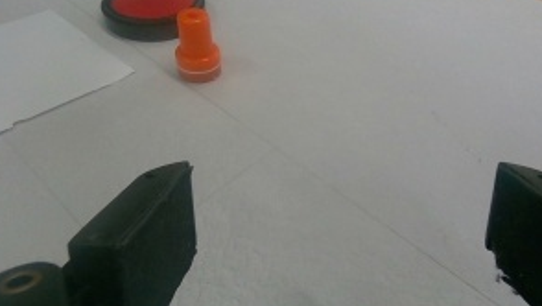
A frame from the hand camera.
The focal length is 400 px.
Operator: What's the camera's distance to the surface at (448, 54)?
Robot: 27.4 cm
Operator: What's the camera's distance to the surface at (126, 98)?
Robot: 23.5 cm
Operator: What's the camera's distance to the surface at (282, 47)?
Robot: 27.5 cm
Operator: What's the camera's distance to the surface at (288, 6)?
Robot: 31.5 cm
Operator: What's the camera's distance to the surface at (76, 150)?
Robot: 20.7 cm
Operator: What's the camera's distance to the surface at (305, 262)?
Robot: 16.4 cm
